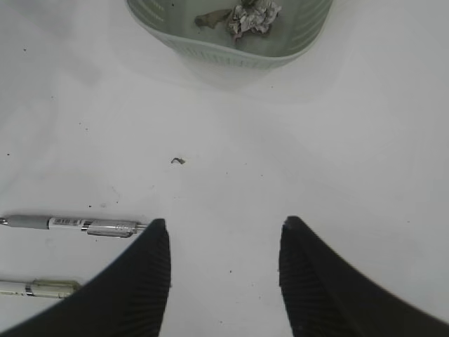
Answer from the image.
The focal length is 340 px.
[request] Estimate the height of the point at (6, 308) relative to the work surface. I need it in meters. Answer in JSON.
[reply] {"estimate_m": 0.000}
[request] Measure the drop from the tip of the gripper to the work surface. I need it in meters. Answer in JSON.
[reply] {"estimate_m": 0.219}
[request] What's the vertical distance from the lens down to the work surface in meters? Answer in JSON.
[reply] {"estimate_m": 0.340}
